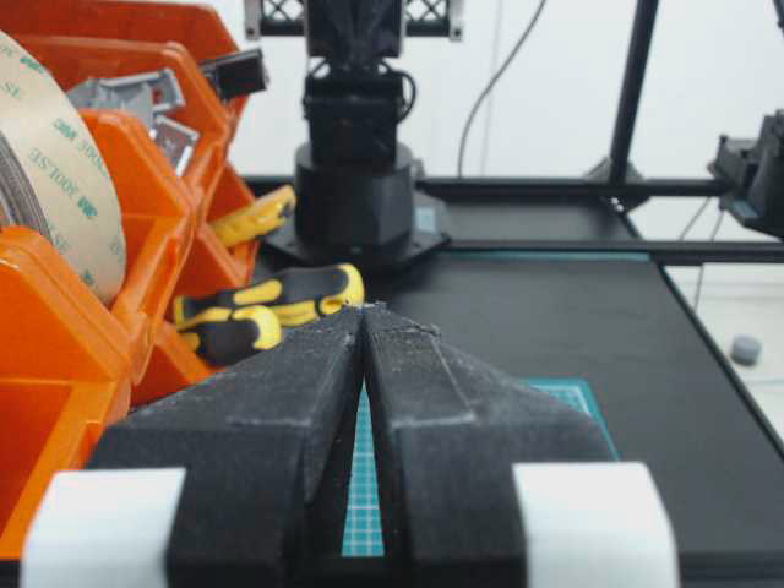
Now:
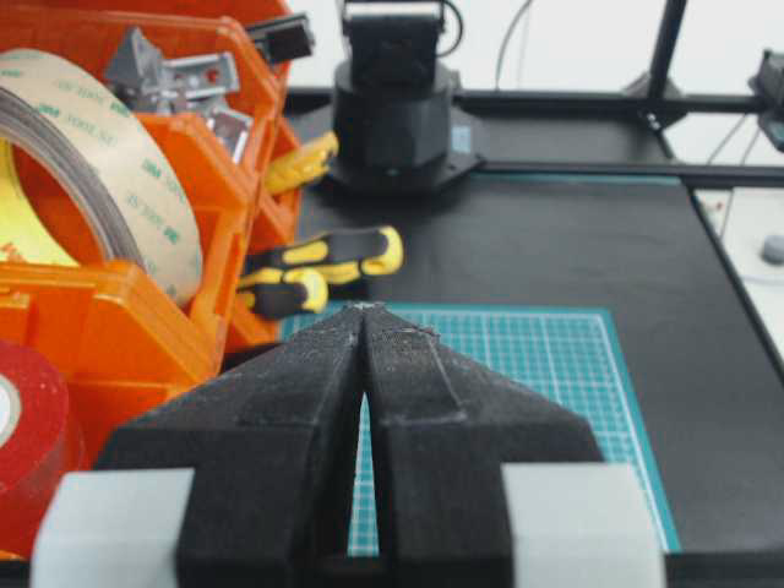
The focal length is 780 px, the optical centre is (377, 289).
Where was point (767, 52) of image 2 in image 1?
[723, 137]
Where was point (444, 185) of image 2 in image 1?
[408, 262]
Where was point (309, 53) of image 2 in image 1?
[264, 89]
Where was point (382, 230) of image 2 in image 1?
[342, 267]
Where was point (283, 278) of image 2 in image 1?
[232, 316]
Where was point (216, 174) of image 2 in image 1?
[151, 174]
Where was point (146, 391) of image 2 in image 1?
[45, 389]
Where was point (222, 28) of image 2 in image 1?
[166, 50]
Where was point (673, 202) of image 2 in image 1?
[644, 278]
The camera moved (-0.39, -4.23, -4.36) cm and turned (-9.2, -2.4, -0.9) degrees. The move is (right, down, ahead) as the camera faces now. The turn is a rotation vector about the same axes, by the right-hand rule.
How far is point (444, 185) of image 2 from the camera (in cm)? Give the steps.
Same point in image 1: (408, 262)
Lens distortion: small
Without the rotation = (408, 262) rotated by (9.2, 2.4, 0.9) degrees = (443, 135)
Shift in y = 135 - 185 = -50 px
Pixels from centre = 135 - 289 = -154 px
Depth = (focal length * move down - pixels from centre * move ahead) / shift = (780 * (-4.23) - (-154) * (-4.36)) / (-50) = (-3299.4 - 671.44) / (-50) = -3970.84 / (-50) = 79.4 cm
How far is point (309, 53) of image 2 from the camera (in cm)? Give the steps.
Same point in image 1: (264, 89)
Lens distortion: small
Without the rotation = (264, 89) rotated by (9.2, 2.4, 0.9) degrees = (296, -52)
Shift in y = -52 - 53 = -105 px
Pixels from centre = -52 - 289 = -341 px
Depth = (focal length * move down - pixels from centre * move ahead) / shift = (780 * (-4.23) - (-341) * (-4.36)) / (-105) = (-3299.4 - 1486.76) / (-105) = -4786.16 / (-105) = 45.6 cm
